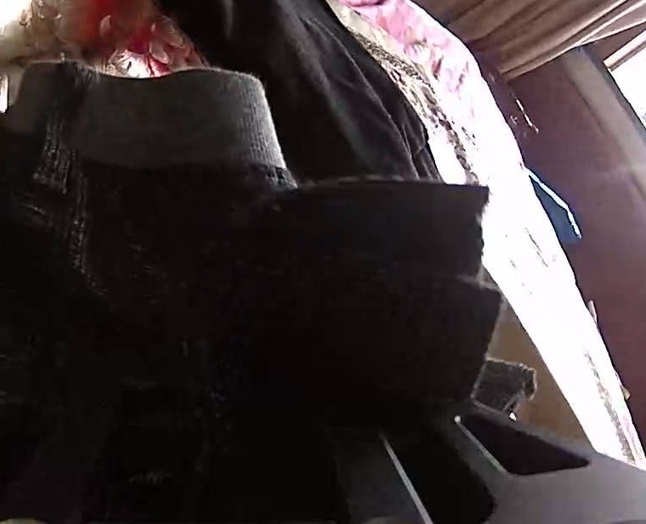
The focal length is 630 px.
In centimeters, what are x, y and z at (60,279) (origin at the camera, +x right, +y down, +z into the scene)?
(-7.3, 0.6, 16.7)

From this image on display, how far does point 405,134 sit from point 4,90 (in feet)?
0.948

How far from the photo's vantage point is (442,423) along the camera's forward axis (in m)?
0.084

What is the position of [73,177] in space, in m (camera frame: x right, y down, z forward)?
(-0.076, -0.025, 0.182)

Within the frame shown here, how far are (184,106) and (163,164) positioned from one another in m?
0.025

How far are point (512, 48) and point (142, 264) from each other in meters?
2.159

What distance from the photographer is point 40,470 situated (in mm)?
68

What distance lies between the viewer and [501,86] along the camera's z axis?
191.2 cm

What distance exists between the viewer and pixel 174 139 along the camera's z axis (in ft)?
0.687

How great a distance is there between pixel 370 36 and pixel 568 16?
1642mm

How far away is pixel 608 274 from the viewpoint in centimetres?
195.3

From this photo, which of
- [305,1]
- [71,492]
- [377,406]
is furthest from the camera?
[305,1]

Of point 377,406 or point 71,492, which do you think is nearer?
point 71,492

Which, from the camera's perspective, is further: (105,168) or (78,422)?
(105,168)

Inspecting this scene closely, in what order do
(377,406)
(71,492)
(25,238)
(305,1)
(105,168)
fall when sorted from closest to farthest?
(71,492) < (377,406) < (25,238) < (105,168) < (305,1)

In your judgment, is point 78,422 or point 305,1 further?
point 305,1

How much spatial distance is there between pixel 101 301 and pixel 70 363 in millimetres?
20

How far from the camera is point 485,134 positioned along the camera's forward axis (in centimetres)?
106.1

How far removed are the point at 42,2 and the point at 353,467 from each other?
0.239m

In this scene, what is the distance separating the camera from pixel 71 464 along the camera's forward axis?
0.071 metres

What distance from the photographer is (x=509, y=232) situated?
78.1 cm

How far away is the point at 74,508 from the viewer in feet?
0.197

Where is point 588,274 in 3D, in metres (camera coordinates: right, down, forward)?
(0.876, 0.058, 1.961)
